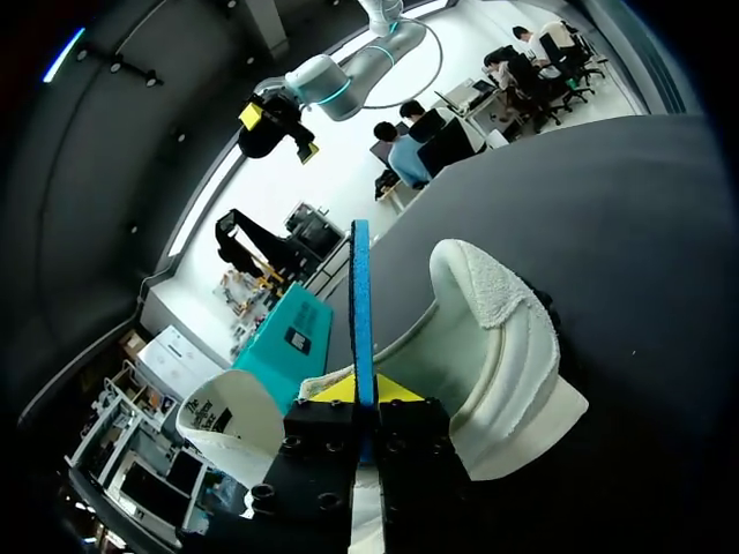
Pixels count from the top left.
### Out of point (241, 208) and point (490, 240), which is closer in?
Depth-wise, of point (241, 208) and point (490, 240), the nearer is point (490, 240).

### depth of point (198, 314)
The distance from the camera to point (198, 314) is 295.4 cm.

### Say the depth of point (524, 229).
Measured from the camera, point (524, 229) is 24.0 cm away.

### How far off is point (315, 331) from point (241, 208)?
The estimated distance from point (315, 331) to point (241, 208) is 300.8 cm.

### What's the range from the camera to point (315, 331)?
The camera sees point (315, 331) at a depth of 52.7 cm.

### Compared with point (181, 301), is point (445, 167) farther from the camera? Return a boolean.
false

